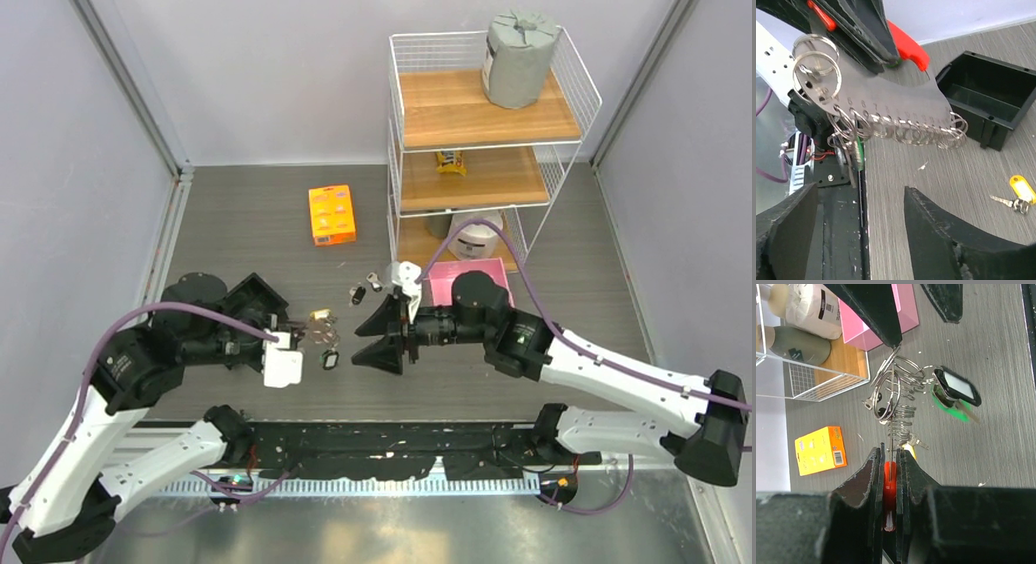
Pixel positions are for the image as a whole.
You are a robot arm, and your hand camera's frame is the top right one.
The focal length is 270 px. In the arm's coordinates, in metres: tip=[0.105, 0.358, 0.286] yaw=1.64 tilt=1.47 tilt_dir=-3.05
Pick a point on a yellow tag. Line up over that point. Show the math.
Yellow tag: at (1019, 192)
Going straight down, the gripper lands at: (903, 279)
Offset right in the image ≈ 0.180 m
Offset up in the image ≈ 0.111 m
Image right, in the arm's axes = (cos(yaw), sin(yaw)) = (cos(1.64), sin(1.64)) = (-0.069, 0.998)
Image up, in the arm's axes = (-sin(yaw), cos(yaw)) = (-0.998, -0.069)
Move = offset right × image right + offset up × image up = 0.180 × (-0.069, 0.998) + 0.111 × (-0.998, -0.069) = (-0.123, 0.172) m
Target = tip + move = (0.105, 0.358) + (-0.123, 0.172) = (-0.018, 0.530) m
Length of the move = √((-0.123)² + 0.172²) = 0.211 m
Lined up before moving (within 0.02 m)? 0.211 ≥ 0.02, so no
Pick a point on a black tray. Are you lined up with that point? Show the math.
Black tray: at (992, 95)
Going straight down, the gripper lands at: (903, 279)
Offset right in the image ≈ 0.187 m
Offset up in the image ≈ 0.302 m
Image right, in the arm's axes = (cos(yaw), sin(yaw)) = (cos(1.64), sin(1.64)) = (-0.069, 0.998)
Image up, in the arm's axes = (-sin(yaw), cos(yaw)) = (-0.998, -0.069)
Move = offset right × image right + offset up × image up = 0.187 × (-0.069, 0.998) + 0.302 × (-0.998, -0.069) = (-0.314, 0.166) m
Target = tip + move = (0.105, 0.358) + (-0.314, 0.166) = (-0.209, 0.524) m
Length of the move = √((-0.314)² + 0.166²) = 0.355 m
Lined up (within 0.02 m)? 0.355 ≥ 0.02, so no
